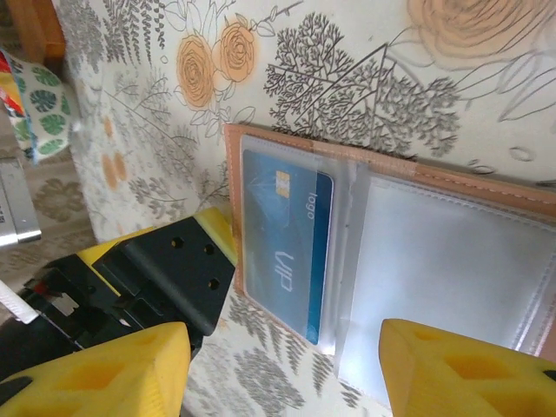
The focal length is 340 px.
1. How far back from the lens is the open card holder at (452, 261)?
Somewhere near 10.8 centimeters.
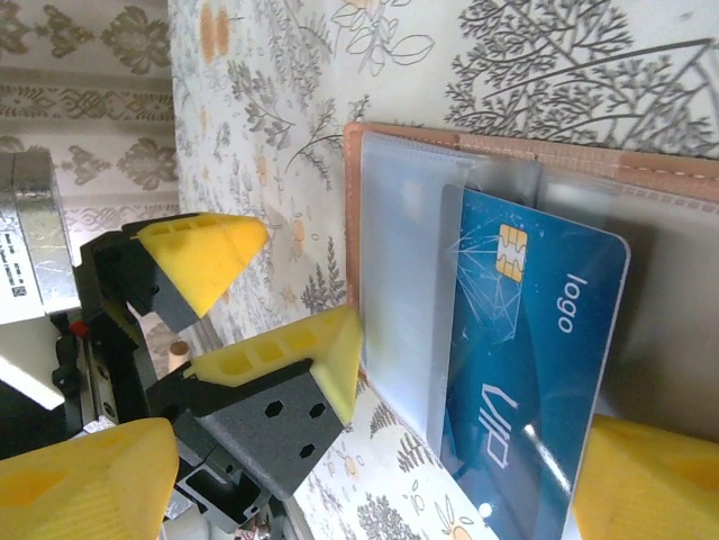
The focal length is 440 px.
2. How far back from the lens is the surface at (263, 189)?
Somewhere near 26.6 centimeters.
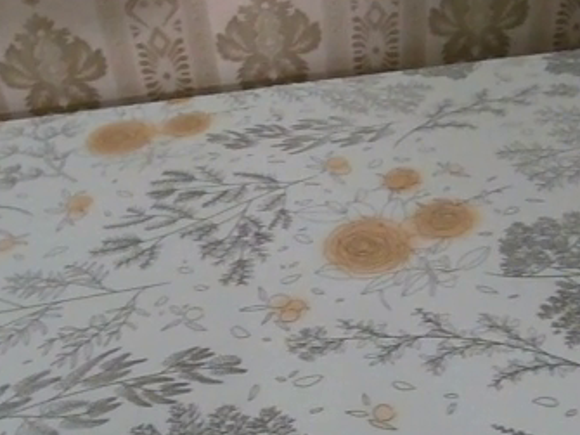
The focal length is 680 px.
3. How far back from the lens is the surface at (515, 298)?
Somewhere near 28.2 centimeters.
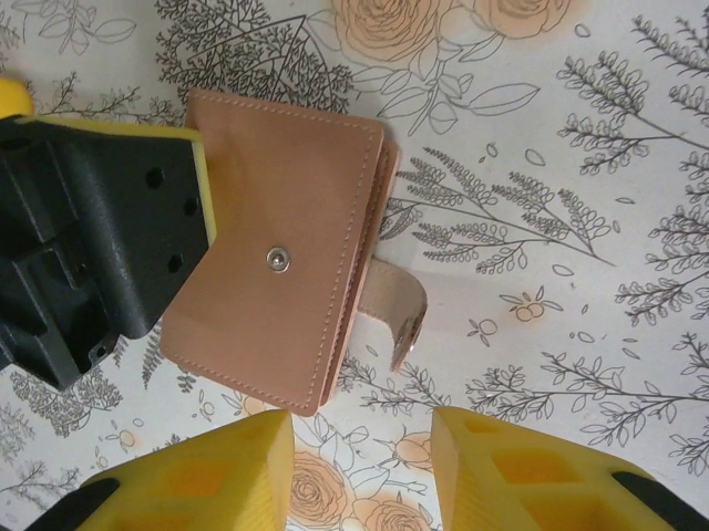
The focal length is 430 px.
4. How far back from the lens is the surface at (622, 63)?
Somewhere near 12.2 centimeters.
